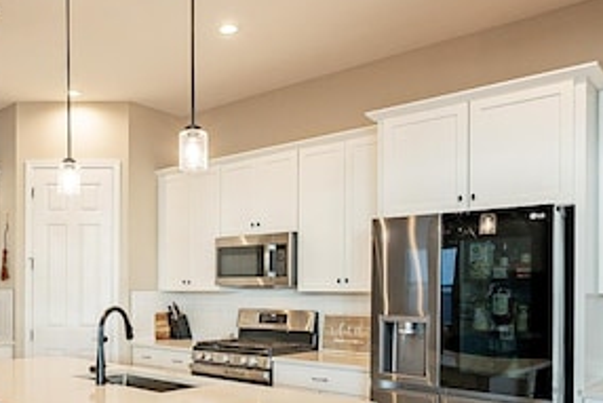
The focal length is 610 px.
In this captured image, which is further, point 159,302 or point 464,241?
point 159,302

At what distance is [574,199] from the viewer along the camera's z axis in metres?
3.31

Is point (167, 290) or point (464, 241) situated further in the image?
point (167, 290)

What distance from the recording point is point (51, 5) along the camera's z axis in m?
3.46

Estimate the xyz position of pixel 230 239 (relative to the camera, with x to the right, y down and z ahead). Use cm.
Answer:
(-57, 31, 480)

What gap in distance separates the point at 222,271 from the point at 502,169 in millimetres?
2217

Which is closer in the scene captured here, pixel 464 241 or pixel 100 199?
pixel 464 241

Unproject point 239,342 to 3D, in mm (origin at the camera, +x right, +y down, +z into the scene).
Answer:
(-469, 1062, 4465)

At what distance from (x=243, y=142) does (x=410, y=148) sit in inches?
76.6

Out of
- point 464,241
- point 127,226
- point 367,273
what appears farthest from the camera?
point 127,226

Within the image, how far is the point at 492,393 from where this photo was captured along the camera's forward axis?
10.5ft

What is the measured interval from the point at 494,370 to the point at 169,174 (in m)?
3.14

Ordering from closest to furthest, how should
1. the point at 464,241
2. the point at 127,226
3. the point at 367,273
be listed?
the point at 464,241 < the point at 367,273 < the point at 127,226

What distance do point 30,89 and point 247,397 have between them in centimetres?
347

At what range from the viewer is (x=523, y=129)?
3.47 m

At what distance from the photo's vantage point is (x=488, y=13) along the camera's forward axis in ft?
13.2

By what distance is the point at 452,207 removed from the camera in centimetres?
359

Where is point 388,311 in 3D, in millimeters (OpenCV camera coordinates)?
(464, 627, 3519)

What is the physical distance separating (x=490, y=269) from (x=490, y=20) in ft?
5.31

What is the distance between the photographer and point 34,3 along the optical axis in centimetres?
342

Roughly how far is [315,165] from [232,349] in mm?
1425

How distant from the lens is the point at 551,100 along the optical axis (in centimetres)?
342

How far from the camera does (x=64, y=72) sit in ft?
14.6
